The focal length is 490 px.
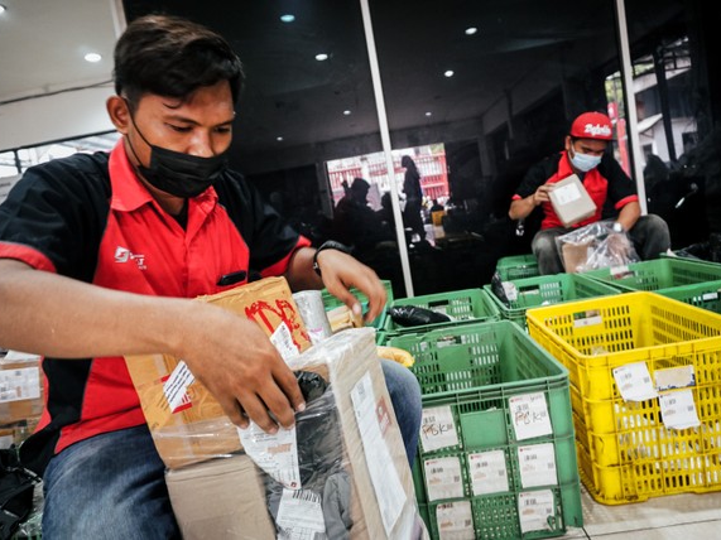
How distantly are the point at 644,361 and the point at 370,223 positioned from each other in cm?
250

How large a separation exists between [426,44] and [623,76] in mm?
1457

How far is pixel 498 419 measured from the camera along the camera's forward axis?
1405 mm

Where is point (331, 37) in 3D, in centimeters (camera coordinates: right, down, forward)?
(-21, -169, 354)

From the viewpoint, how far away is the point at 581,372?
1476mm

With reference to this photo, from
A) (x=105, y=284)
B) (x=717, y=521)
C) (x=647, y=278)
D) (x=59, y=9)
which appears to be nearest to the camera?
(x=105, y=284)

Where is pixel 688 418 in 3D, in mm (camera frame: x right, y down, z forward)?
(981, 443, 1446)

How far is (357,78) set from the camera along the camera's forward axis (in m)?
3.57

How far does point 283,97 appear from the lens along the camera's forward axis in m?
3.62

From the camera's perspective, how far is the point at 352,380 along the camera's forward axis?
0.80 meters

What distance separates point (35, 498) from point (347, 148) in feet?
9.28

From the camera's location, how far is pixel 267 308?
956 millimetres

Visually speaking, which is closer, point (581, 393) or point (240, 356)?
point (240, 356)

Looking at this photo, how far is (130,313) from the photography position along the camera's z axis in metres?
0.65

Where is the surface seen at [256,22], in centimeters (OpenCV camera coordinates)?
(-75, -180, 353)

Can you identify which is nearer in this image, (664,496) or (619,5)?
(664,496)

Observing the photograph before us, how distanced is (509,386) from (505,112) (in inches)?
109

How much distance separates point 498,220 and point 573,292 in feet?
4.12

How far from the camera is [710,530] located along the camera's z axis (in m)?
1.34

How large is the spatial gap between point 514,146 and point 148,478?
11.2 feet

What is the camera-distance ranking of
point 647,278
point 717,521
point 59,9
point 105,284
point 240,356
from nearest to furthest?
point 240,356 → point 105,284 → point 717,521 → point 647,278 → point 59,9

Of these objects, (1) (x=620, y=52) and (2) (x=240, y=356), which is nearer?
(2) (x=240, y=356)

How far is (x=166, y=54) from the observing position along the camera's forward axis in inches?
38.6
